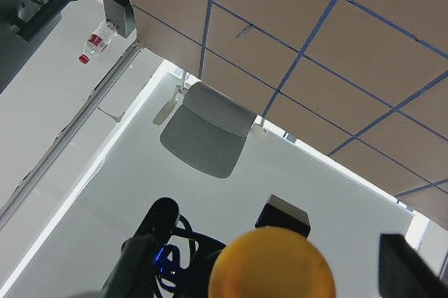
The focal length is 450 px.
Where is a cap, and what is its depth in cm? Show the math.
Pixel: (272, 281)
Edge pixels: (210, 274), (332, 274)
Size in the image = 332 − 210 = 122 px
Actual size ≈ 4.6 cm
Distance from the camera = focal length × actual size ÷ size in the image = 450 × 4.6 ÷ 122 = 17.0 cm
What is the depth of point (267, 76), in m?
1.186
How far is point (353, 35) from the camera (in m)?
0.851
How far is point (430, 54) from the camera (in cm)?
78.3
